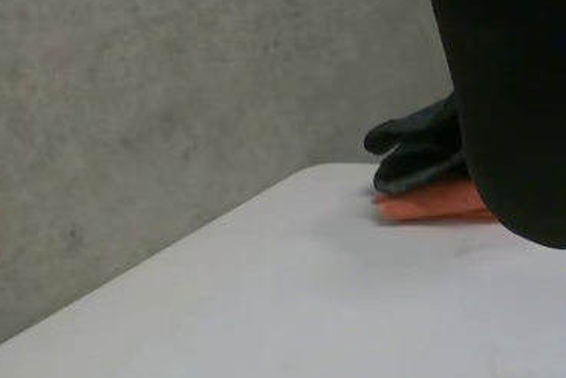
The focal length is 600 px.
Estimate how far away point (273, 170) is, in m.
0.963
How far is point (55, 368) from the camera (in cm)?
58.8
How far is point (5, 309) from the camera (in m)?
0.694
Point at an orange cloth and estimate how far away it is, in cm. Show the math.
Pixel: (441, 205)
Edge pixels: (434, 183), (435, 220)
Size in pixels = sqrt((435 - 434)**2 + (220 - 183)**2) = 37 px
Real size ~ 4.0 cm
Depth = focal length * real size / size in pixels = 600 * 4.0 / 37 = 64.9 cm
